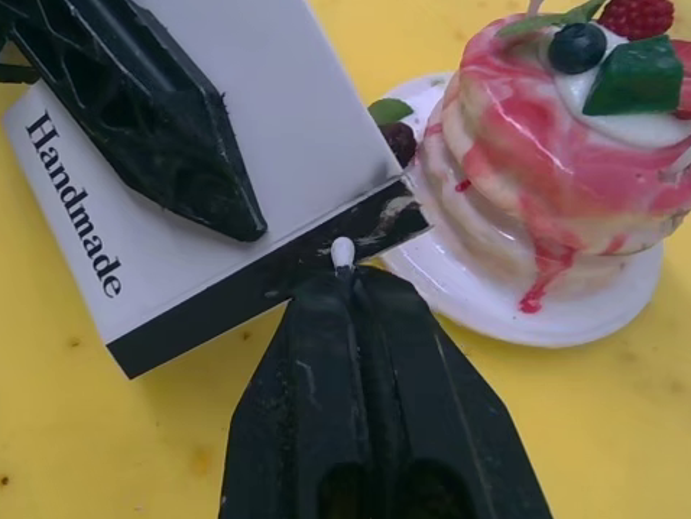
Query: Depth of the surface at (x=308, y=175) from the viewer? (Unit: centimeters) Format: JSON
Result: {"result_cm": 11.3}
Query: please estimate depth for the surface at (x=289, y=402)
(Unit: centimeters) Format: JSON
Result: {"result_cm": 6.7}
Query: What is the depth value of the surface at (x=498, y=352)? (Unit: centimeters) Format: JSON
Result: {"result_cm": 20.4}
Query: Is the surface at (x=304, y=194) in excess of 6 centimeters from the lens? Format: JSON
Result: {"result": true}
Query: distance from the surface at (x=101, y=125) to the surface at (x=289, y=402)? (Unit: centimeters) Format: JSON
Result: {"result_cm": 7.6}
Query: Depth estimate for the surface at (x=537, y=288), please. (Unit: centimeters) Format: JSON
Result: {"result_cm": 19.3}
